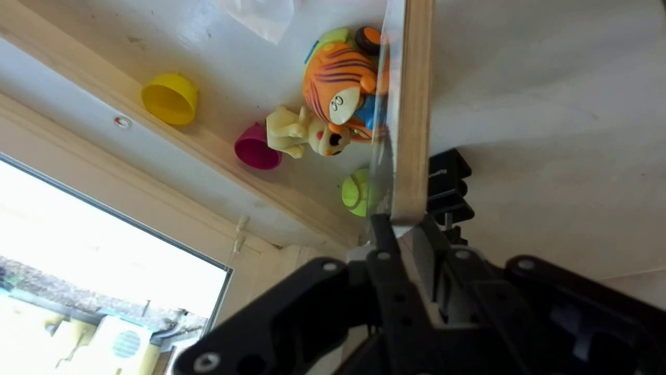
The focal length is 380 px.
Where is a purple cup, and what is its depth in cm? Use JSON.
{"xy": [255, 154], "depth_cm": 49.5}
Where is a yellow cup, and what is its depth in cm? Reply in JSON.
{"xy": [169, 97], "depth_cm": 44.1}
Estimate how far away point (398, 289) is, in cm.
10.1
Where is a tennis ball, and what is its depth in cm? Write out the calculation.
Position in the image: (357, 183)
Edge pixels: (352, 212), (357, 170)
Span in pixels = sqrt((357 - 352)^2 + (212 - 170)^2) = 42 px
Real span: about 5.6 cm
Distance from the camera = focal length * real span / span in pixels = 380 * 5.6 / 42 = 50.7 cm
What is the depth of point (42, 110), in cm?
41.6
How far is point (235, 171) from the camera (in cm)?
48.3
